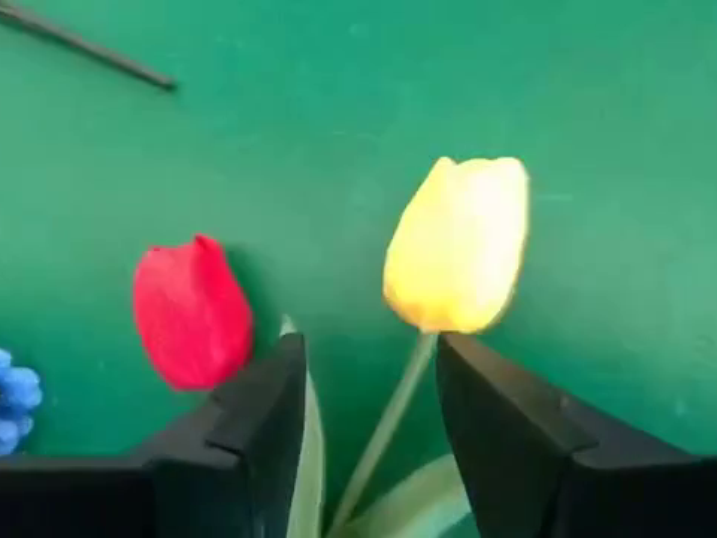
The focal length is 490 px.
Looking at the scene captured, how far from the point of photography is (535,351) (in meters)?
0.146

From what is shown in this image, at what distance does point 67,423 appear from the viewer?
18.4cm

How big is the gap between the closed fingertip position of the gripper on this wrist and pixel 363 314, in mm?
44

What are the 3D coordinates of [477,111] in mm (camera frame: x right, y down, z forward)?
(37, -50, 155)

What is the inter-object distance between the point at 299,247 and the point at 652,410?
0.375 feet

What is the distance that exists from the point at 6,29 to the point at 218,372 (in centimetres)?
19.4

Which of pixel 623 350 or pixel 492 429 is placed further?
pixel 623 350

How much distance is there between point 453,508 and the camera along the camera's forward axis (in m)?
0.139

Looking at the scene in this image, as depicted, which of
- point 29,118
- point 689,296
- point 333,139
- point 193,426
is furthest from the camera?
point 29,118

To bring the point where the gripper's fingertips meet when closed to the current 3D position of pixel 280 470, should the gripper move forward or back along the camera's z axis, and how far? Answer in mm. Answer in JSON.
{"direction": "back", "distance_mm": 45}

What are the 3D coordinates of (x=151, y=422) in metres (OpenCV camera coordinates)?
(-0.076, 0.056, 0.175)

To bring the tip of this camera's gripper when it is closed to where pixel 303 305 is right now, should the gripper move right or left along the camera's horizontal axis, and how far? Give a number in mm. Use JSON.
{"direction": "left", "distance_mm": 23}

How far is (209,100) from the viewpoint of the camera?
0.179 m

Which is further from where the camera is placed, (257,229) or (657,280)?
(257,229)

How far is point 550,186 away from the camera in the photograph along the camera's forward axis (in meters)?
0.148

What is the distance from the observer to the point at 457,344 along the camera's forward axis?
0.095 m

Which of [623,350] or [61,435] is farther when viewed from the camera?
[61,435]

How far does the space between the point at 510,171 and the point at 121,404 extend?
0.158 m

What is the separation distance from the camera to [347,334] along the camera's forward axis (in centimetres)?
15.5

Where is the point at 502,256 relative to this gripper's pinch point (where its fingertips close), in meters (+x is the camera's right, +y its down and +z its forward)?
(0.030, -0.021, 0.008)

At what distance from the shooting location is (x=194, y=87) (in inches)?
7.13

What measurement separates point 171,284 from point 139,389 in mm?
57

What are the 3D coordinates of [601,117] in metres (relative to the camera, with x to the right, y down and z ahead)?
(0.071, -0.045, 0.146)

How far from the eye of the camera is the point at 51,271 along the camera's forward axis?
0.192m

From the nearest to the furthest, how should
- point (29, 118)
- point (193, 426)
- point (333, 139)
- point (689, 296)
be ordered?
1. point (193, 426)
2. point (689, 296)
3. point (333, 139)
4. point (29, 118)

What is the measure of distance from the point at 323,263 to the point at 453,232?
0.188 feet
